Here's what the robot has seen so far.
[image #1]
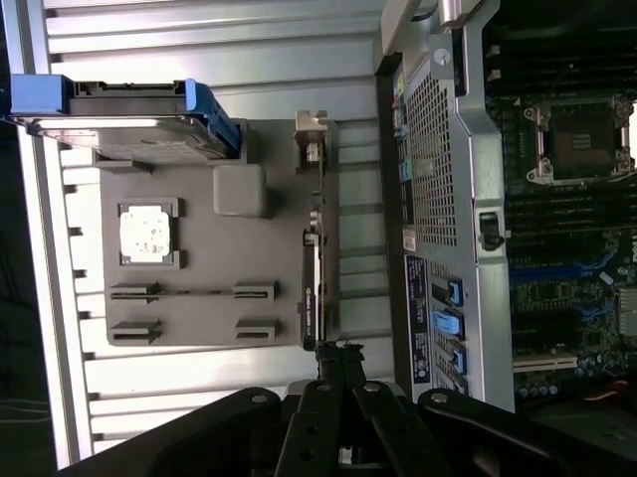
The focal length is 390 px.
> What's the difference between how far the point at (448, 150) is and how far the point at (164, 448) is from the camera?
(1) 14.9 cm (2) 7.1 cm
1
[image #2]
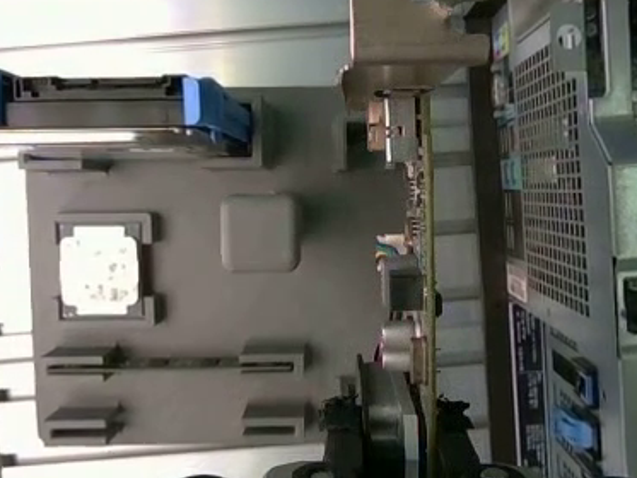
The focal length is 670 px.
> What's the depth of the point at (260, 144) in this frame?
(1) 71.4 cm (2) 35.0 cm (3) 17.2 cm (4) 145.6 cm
2
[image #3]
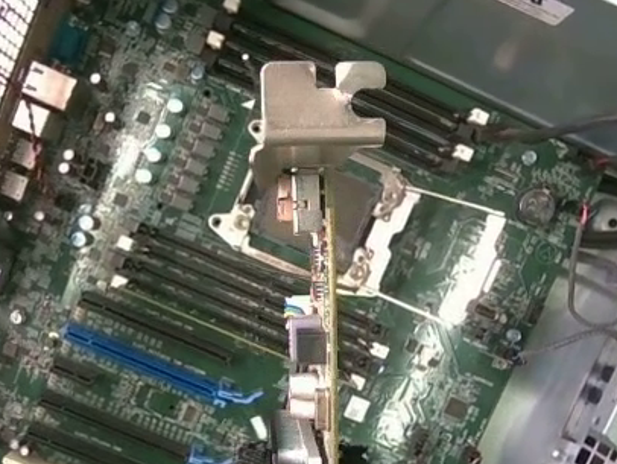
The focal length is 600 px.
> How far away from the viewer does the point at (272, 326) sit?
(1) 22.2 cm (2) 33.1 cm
2
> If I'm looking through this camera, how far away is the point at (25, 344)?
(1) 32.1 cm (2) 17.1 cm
1
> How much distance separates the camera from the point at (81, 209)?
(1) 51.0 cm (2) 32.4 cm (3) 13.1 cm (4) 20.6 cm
2
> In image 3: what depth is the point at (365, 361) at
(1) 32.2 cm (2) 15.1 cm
1
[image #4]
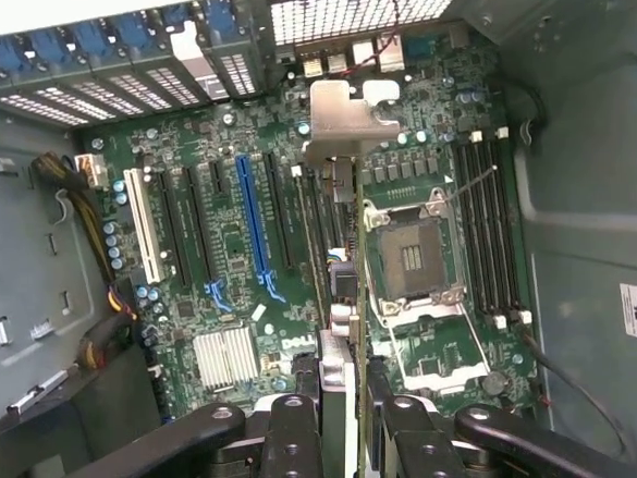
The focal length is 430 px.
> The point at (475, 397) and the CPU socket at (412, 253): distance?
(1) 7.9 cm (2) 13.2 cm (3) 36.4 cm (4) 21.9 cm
2
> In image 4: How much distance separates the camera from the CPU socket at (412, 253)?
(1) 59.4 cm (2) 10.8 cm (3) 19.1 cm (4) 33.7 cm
4
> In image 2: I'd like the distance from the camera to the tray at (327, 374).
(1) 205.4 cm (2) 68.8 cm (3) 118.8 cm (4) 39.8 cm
4
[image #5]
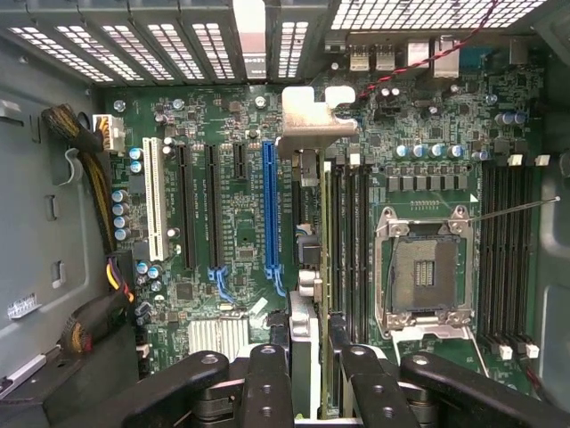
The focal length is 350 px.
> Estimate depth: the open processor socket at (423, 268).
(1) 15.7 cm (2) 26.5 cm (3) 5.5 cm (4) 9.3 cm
2
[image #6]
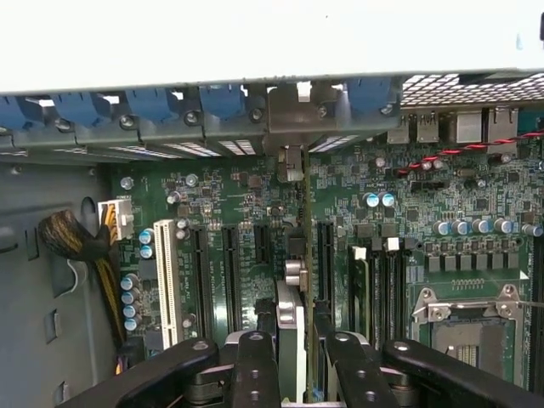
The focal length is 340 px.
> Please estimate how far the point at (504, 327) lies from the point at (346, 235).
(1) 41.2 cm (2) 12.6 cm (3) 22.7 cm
2
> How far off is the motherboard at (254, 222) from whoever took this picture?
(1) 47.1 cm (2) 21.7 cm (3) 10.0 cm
2
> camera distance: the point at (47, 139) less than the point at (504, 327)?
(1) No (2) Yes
2
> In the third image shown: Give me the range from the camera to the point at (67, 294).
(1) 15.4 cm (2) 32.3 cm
2
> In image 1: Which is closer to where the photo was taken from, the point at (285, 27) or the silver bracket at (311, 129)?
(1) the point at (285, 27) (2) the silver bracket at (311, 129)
2
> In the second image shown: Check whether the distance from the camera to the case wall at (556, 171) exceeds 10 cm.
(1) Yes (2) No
1
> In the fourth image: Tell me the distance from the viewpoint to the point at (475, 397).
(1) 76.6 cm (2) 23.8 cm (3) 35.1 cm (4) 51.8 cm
3
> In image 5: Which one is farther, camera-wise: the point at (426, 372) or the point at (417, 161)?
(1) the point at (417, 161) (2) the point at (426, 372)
1
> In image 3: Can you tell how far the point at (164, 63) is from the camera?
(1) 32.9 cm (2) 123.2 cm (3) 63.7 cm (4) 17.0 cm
1
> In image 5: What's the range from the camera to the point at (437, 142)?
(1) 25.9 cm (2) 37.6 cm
1
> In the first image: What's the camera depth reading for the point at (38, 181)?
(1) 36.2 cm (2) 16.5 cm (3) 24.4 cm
1
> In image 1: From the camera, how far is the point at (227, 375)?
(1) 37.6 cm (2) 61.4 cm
1
